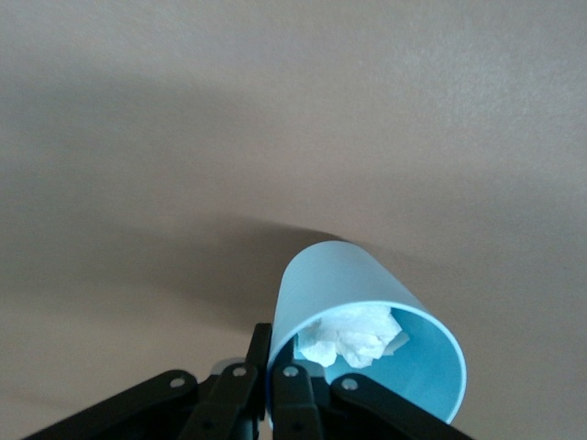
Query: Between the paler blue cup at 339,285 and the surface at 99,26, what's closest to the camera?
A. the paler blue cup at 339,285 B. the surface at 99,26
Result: A
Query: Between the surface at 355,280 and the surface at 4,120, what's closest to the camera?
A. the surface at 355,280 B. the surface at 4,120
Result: A
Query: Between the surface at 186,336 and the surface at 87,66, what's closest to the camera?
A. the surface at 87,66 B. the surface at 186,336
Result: A
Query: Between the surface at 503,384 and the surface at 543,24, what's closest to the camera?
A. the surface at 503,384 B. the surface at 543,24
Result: B
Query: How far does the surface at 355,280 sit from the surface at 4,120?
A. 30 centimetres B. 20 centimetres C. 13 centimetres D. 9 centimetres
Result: B
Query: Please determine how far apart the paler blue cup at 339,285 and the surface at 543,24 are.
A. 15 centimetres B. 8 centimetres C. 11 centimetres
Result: A
